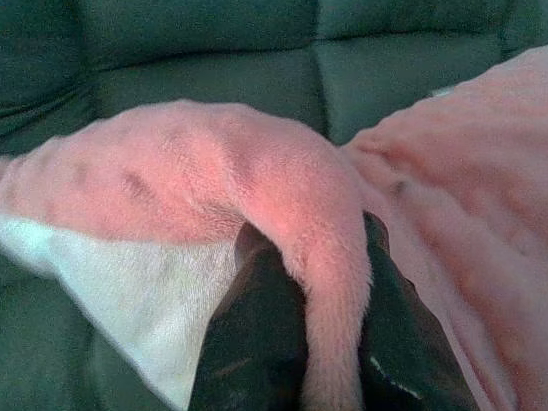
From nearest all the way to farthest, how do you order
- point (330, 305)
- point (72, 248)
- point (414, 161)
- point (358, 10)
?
point (330, 305)
point (72, 248)
point (414, 161)
point (358, 10)

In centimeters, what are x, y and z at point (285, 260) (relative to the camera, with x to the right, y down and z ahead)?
(0.2, 0.9, 6.7)

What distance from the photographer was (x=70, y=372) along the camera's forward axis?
504 mm

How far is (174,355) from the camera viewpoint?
126 mm

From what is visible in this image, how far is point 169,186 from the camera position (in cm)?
10.6

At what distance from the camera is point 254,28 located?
914mm

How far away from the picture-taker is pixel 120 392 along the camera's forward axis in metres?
0.511

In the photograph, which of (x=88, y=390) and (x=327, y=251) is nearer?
(x=327, y=251)

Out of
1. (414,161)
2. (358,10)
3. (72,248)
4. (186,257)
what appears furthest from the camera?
(358,10)

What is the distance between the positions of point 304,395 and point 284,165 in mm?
41

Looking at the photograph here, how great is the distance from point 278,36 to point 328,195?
951mm

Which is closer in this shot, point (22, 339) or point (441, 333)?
point (441, 333)

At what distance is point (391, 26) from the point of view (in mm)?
1000

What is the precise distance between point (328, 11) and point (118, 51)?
48.2 centimetres

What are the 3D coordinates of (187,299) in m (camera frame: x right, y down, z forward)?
(-0.025, 0.027, 0.116)

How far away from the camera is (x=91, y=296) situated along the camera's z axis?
0.458 feet

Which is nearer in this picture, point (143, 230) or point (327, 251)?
point (327, 251)

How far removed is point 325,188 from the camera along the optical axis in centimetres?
7.3

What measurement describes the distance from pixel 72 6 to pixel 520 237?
3.099 ft

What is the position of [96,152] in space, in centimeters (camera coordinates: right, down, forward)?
(-5.6, -1.7, 12.9)

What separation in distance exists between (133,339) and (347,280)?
0.330ft

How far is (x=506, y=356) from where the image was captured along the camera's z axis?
3.91 inches
